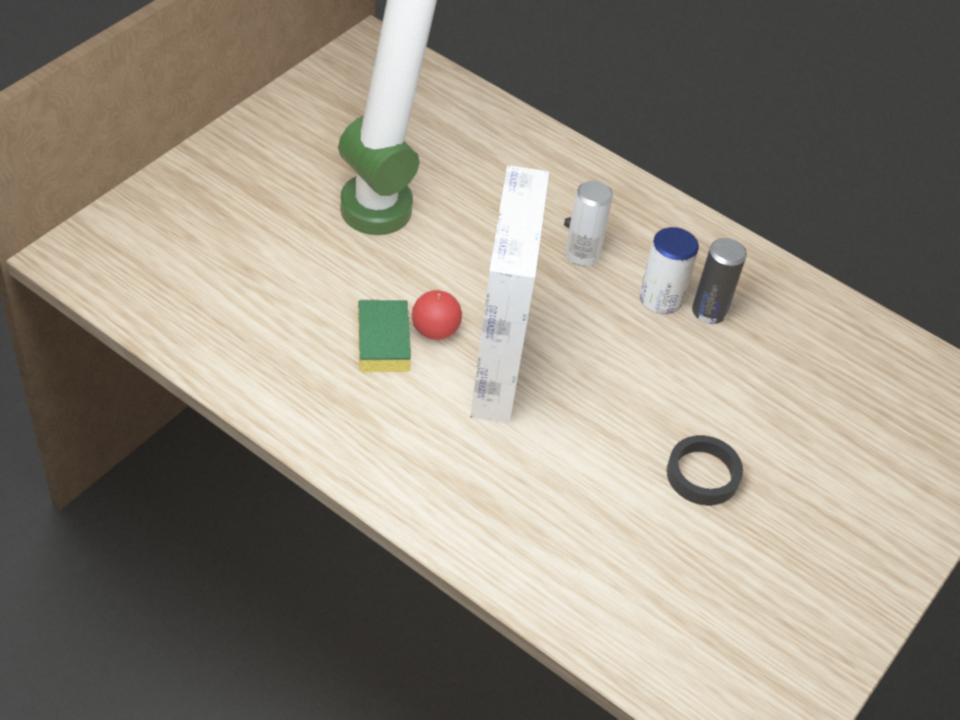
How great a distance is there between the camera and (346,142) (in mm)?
2080

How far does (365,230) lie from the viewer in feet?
7.03

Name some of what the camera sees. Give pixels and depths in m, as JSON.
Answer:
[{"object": "can", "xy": [588, 223], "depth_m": 2.075}]

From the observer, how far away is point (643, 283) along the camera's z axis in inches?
82.23

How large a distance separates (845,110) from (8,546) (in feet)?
7.09

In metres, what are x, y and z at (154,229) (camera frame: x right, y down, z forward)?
(-0.483, -0.193, 2.120)

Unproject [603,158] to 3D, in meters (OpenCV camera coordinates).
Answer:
(0.200, -0.326, 2.310)

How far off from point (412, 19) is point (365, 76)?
0.49 m

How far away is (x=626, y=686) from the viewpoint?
170.8 centimetres

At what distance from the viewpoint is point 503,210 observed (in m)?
1.79

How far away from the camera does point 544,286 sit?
6.944 feet

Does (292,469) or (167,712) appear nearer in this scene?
(292,469)

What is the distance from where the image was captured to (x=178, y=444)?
264.3cm

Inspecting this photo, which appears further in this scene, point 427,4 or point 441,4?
point 441,4

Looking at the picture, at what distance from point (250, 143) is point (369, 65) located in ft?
0.91

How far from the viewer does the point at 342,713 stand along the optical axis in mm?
2331

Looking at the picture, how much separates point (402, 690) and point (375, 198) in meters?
0.82

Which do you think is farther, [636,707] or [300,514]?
[300,514]
